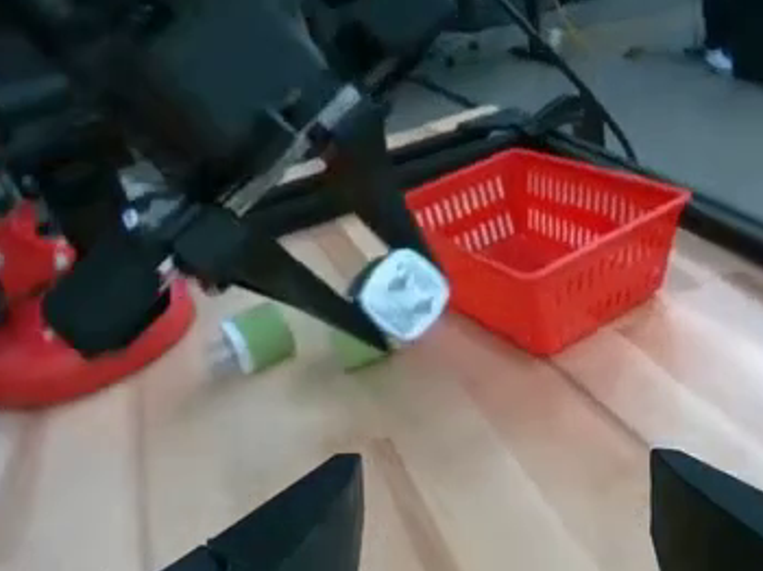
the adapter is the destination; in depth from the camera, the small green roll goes closer
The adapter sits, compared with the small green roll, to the right in the photo.
